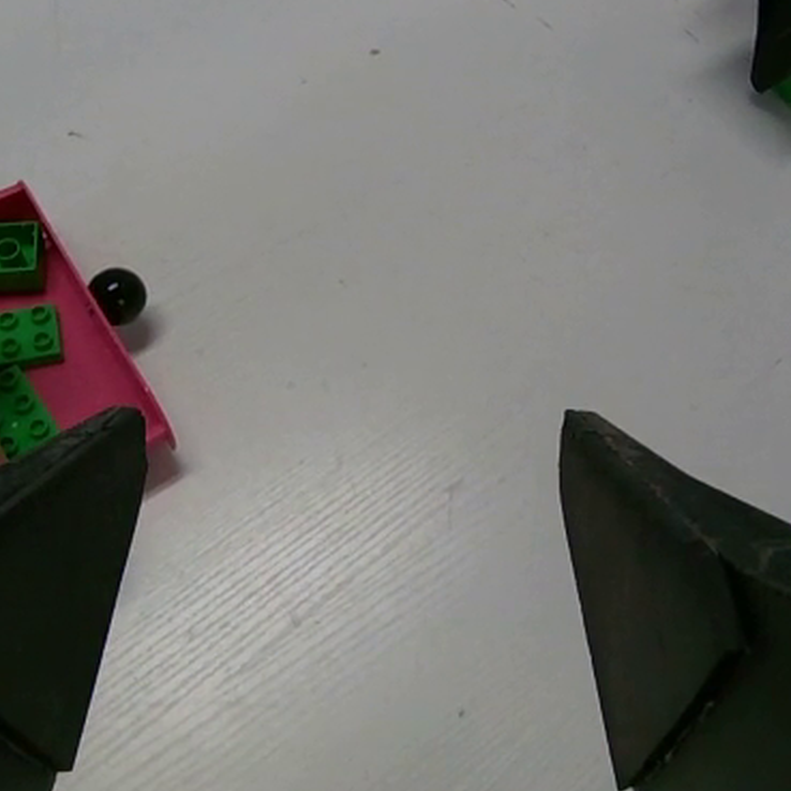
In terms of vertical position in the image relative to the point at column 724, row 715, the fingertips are further up.
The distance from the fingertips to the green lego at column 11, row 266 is 35.5 cm.
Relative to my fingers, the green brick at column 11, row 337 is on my left.
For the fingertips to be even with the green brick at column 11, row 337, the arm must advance 18.7 cm.
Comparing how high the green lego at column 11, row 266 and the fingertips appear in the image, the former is higher.
